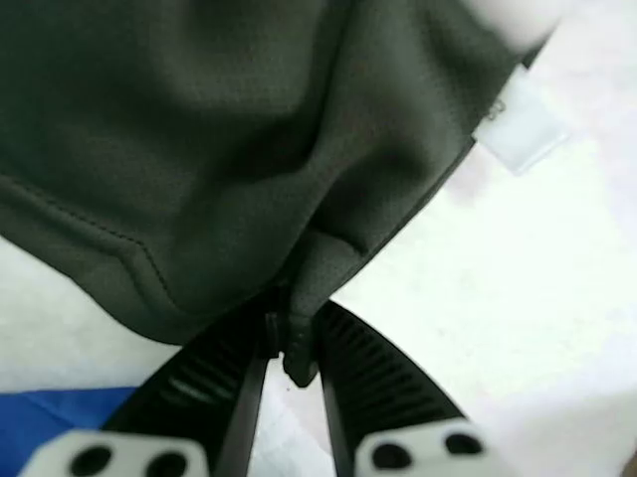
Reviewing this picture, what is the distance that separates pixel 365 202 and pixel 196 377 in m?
0.057

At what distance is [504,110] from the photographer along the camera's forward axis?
10.7 cm

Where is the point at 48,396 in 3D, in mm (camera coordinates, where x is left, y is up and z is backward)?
(76, -44, -127)

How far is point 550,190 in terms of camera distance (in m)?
0.119

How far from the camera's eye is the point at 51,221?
10.9 cm

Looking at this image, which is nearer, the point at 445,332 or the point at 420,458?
the point at 420,458

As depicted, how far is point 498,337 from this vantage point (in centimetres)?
13.9

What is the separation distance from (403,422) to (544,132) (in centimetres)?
7.7

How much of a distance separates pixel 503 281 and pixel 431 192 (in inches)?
1.49

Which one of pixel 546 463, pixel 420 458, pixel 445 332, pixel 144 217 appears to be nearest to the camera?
pixel 420 458

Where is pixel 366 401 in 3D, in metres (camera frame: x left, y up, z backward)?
(-0.010, -0.033, -0.090)

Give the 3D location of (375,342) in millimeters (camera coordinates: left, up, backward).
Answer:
(-14, -25, -108)

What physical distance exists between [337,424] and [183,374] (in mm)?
34

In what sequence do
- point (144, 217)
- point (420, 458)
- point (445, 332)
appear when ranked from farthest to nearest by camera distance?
point (445, 332), point (144, 217), point (420, 458)

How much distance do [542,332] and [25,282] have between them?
0.148m

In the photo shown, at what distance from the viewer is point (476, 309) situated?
0.439 feet

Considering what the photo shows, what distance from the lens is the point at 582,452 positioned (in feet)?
0.546

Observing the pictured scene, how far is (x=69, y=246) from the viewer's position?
11.3 centimetres

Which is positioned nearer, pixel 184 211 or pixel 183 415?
pixel 183 415

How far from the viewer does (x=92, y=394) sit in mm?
128

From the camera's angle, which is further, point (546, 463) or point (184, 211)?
point (546, 463)

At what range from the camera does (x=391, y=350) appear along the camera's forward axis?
10.4 cm

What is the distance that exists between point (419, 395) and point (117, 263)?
0.080 metres
